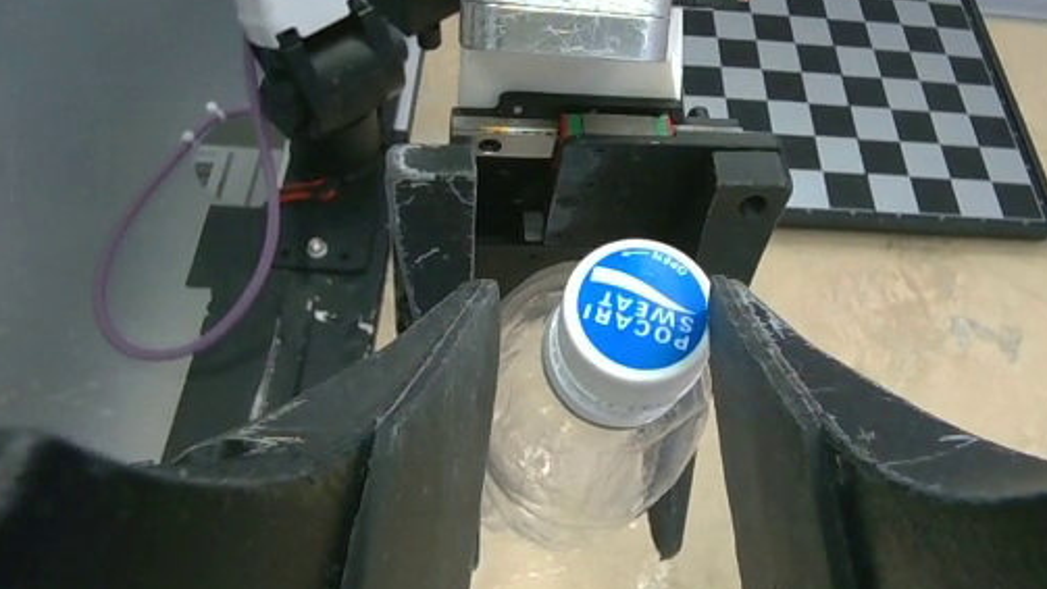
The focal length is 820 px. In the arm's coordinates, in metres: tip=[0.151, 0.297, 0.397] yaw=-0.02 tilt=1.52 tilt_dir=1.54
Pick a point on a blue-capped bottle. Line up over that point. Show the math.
Blue-capped bottle: at (600, 415)
Going straight down, the gripper lands at: (601, 296)
Gap right in the image ≈ 0.002 m
Gap up in the image ≈ -0.015 m
Image right, in the arm's axes = (cos(yaw), sin(yaw)) = (cos(-0.02), sin(-0.02)) = (1.000, -0.020)
Image up, in the arm's axes = (-sin(yaw), cos(yaw)) = (0.020, 1.000)
Move = gap right * image right + gap up * image up = 0.002 * (1.000, -0.020) + (-0.015) * (0.020, 1.000) = (0.002, -0.015) m
Target = tip + move = (0.151, 0.297) + (0.002, -0.015) = (0.153, 0.282) m
Distance to move = sqrt(0.002^2 + (-0.015)^2) = 0.015 m
Lined up to begin with (within 0.02 m)? 0.015 < 0.02, so yes
